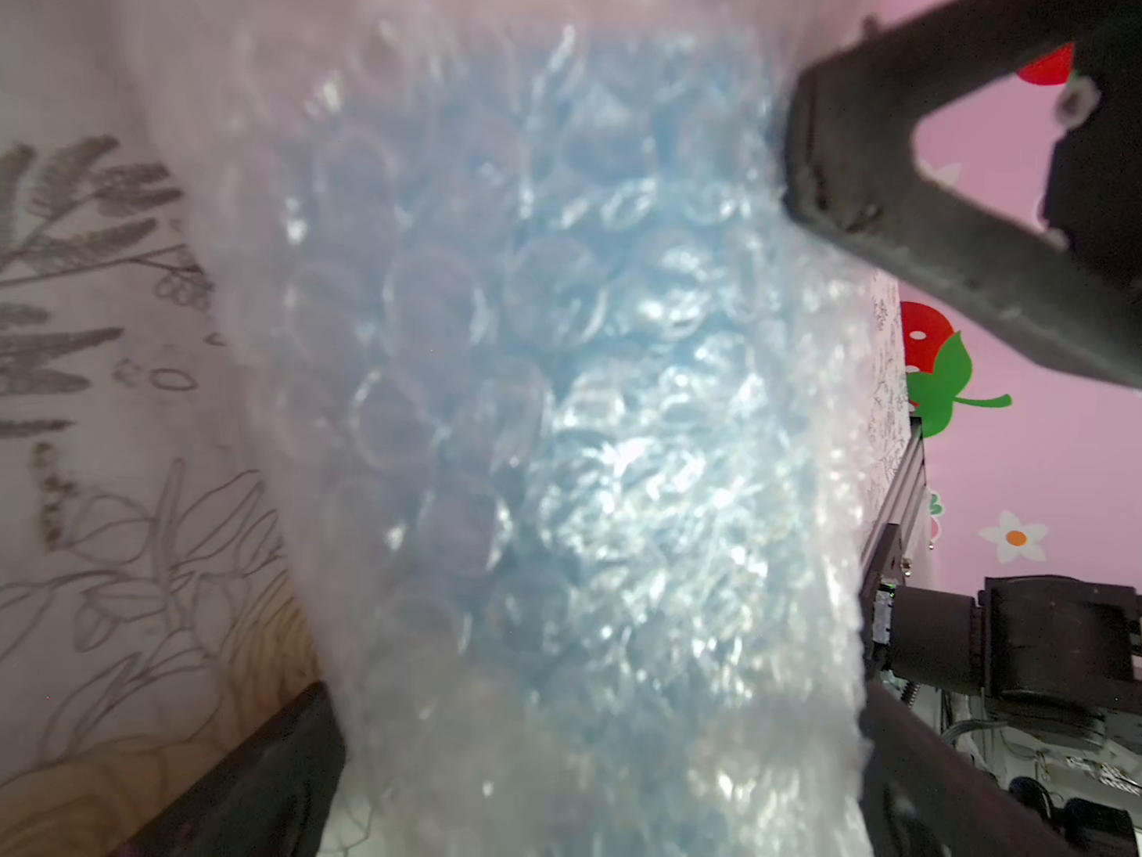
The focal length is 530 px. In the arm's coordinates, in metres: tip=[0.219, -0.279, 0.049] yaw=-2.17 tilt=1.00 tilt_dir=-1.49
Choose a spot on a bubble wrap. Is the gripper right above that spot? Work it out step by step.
Bubble wrap: at (575, 385)
Spot straight below the gripper: (485, 650)
Error right in the image ≈ -0.034 m (measured parallel to the ground, though from here the point appears right of the landing spot)
Error up in the image ≈ 0.048 m
Image right, in the arm's axes = (cos(yaw), sin(yaw)) = (cos(-2.17), sin(-2.17)) = (-0.564, -0.826)
Image up, in the arm's axes = (-sin(yaw), cos(yaw)) = (0.826, -0.564)
Move = error right × image right + error up × image up = -0.034 × (-0.564, -0.826) + 0.048 × (0.826, -0.564) = (0.059, 0.001) m
Goal = tip + move = (0.219, -0.279) + (0.059, 0.001) = (0.278, -0.278) m
Distance to move = √(0.059² + 0.001²) = 0.059 m
Lined up (within 0.02 m)? 0.059 ≥ 0.02, so no
